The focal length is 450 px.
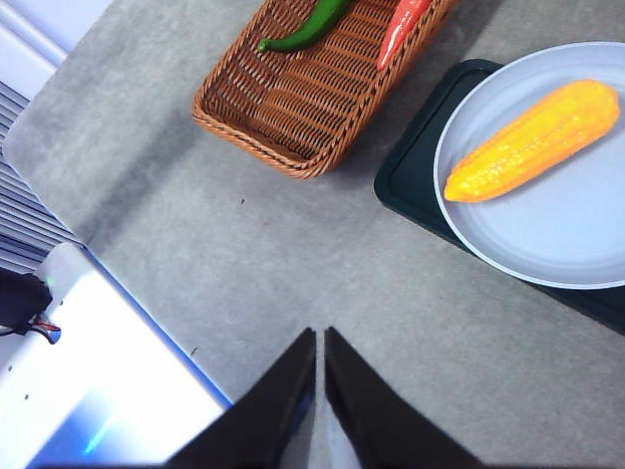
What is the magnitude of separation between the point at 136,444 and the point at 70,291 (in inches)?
8.07

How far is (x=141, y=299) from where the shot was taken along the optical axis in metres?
0.486

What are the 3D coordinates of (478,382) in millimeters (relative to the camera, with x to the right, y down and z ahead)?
(119, 106, 326)

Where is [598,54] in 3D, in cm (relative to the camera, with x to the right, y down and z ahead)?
(22.2, -14.0, 34.8)

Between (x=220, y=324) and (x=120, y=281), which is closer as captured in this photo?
(x=220, y=324)

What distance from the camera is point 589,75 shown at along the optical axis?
35.8 centimetres

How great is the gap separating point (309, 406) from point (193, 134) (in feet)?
1.638

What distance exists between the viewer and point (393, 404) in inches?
3.16

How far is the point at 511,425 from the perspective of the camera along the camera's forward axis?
1.011 feet

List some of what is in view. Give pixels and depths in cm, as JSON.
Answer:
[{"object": "flat black tray", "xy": [410, 183], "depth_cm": 40.2}, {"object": "brown wicker basket", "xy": [320, 77], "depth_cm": 48.1}, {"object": "light-blue plate", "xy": [551, 233], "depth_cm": 33.5}, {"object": "white-and-blue panel", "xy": [79, 374], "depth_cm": 47.9}, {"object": "corn", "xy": [533, 140], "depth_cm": 32.2}, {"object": "green pepper", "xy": [308, 27], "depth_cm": 48.5}]

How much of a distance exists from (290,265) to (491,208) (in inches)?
7.20

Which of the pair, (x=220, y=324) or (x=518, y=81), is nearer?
(x=518, y=81)

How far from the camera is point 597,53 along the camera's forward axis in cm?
34.8

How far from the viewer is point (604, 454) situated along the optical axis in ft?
0.924

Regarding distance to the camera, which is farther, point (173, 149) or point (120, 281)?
point (173, 149)

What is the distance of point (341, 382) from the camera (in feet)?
0.292

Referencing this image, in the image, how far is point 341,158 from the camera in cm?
41.2

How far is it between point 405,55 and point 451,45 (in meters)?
0.089
